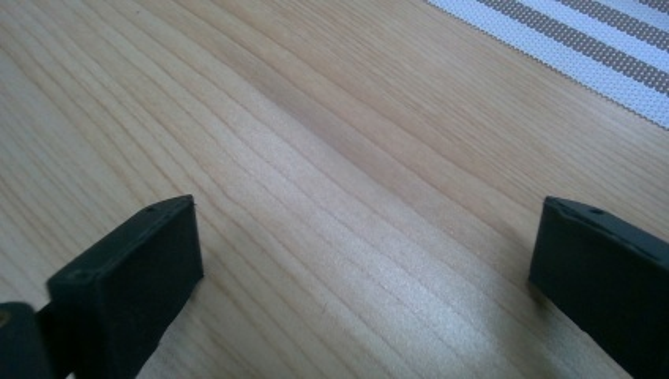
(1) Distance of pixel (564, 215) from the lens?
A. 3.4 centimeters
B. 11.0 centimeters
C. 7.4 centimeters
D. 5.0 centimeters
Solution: C
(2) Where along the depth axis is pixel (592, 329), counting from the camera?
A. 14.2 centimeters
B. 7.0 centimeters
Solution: B
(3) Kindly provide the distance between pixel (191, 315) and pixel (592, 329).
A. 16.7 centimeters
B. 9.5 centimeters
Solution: B
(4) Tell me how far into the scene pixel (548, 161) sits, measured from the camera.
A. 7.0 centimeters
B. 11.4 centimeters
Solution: B
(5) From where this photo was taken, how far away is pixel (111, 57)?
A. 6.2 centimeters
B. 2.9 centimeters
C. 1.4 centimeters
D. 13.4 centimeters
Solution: D
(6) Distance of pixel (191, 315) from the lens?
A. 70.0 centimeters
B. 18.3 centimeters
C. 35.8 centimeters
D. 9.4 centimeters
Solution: D
